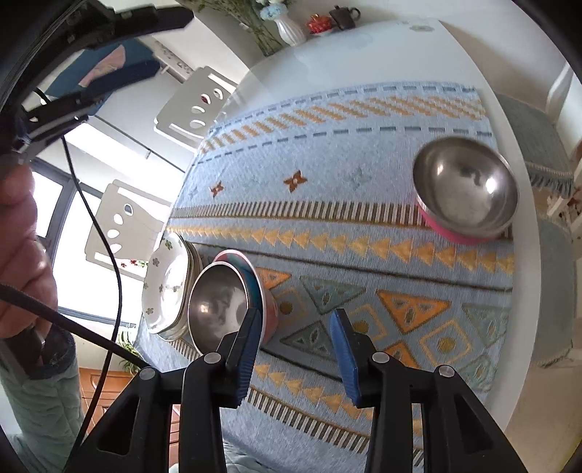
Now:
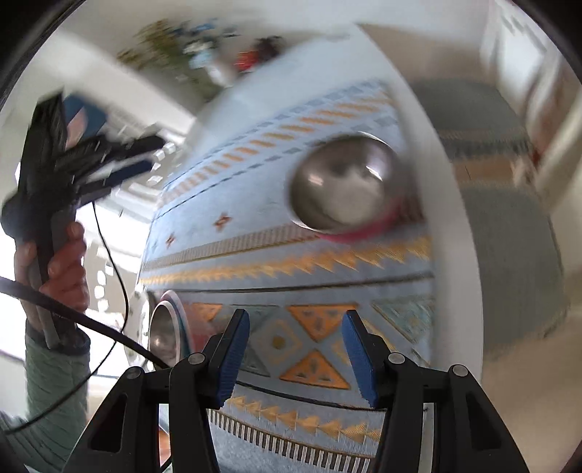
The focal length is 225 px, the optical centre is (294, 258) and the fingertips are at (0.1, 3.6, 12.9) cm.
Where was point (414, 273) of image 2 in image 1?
[500, 286]
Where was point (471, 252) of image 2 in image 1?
[538, 279]
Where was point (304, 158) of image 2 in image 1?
[425, 143]
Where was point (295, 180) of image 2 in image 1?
[419, 163]
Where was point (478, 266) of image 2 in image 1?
[540, 293]
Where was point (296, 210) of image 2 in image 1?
[418, 191]
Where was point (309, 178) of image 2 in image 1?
[431, 166]
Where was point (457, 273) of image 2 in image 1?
[528, 295]
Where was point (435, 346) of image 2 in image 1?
[502, 354]
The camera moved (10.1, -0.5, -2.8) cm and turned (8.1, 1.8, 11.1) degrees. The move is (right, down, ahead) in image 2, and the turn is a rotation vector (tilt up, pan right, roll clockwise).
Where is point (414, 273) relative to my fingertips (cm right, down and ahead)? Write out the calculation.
Same point in image 1: (500, 286)
Lens distortion: too large to triangulate
Depth ≈ 19.5 cm
Right of the camera ≈ 11.7 cm
Down from the camera ≈ 1.4 cm
From the fingertips = (right, down, depth) - fingertips = (11.7, 1.4, 19.5) - (0.1, 3.6, 12.9) = (11.6, -2.2, 6.6) cm
Between the fingers? no
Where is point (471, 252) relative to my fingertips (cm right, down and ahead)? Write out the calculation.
Same point in image 1: (538, 279)
Lens distortion: too large to triangulate
Depth ≈ 16.8 cm
Right of the camera ≈ 17.2 cm
Down from the camera ≈ -0.6 cm
From the fingertips = (right, down, depth) - fingertips = (17.2, -0.6, 16.8) - (0.1, 3.6, 12.9) = (17.1, -4.2, 3.9) cm
Between the fingers? no
